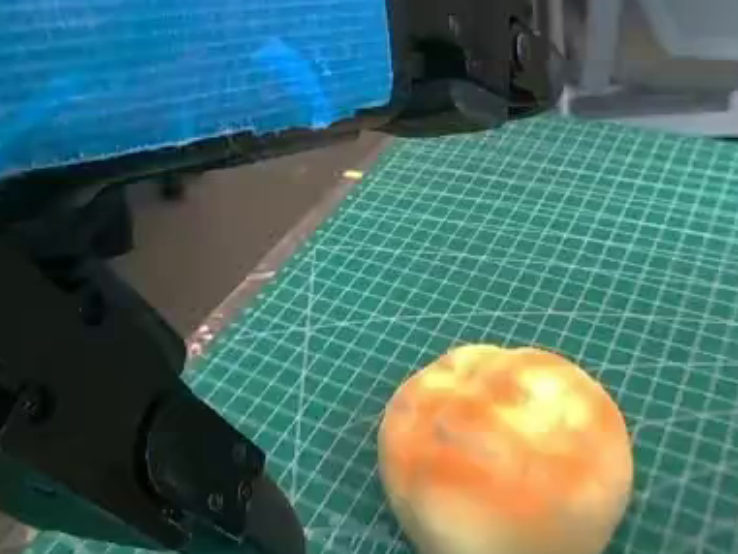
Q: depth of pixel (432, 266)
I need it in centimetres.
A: It's 33.9 cm away.
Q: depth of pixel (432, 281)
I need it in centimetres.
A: It's 33.1 cm away.
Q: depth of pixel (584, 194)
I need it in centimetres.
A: It's 35.8 cm away.
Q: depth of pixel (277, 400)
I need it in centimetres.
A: It's 29.6 cm away.
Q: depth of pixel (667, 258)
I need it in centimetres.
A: It's 31.8 cm away.
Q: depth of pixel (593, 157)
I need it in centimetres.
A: It's 37.7 cm away.
